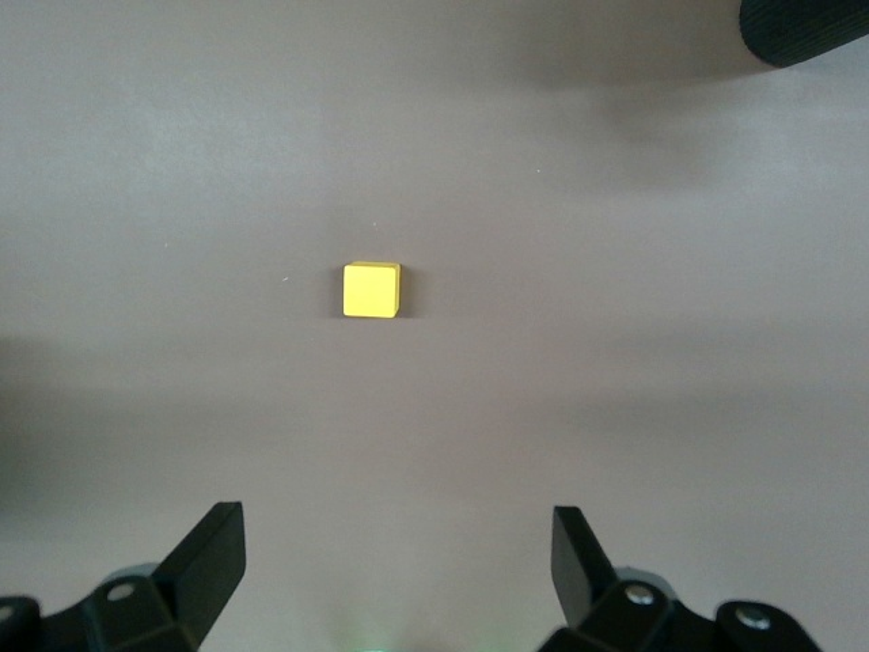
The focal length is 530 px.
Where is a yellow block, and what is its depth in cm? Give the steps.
Position in the image: (372, 284)
Edges: (344, 289), (399, 289)
Apparent span = 399 - 344 = 55 px
Actual span ~ 5.4 cm
Depth = focal length * actual span / apparent span = 530 * 5.4 / 55 = 52.0 cm
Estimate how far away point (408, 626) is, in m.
0.648
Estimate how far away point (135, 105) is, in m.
0.527
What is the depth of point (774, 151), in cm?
52.1
